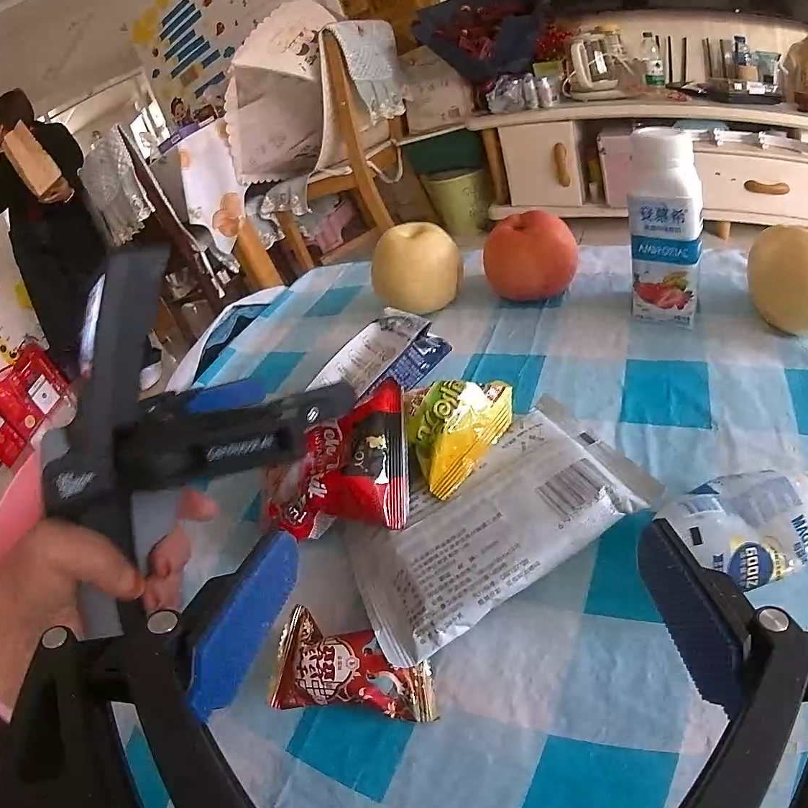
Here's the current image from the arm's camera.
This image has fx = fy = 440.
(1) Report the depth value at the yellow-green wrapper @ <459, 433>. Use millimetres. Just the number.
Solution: 220
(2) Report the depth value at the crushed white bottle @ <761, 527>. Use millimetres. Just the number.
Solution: 149
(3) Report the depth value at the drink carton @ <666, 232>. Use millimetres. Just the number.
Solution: 241
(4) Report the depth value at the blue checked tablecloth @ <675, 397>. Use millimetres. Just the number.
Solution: 244
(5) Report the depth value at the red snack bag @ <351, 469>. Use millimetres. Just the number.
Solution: 208
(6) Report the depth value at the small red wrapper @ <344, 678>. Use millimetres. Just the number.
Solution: 153
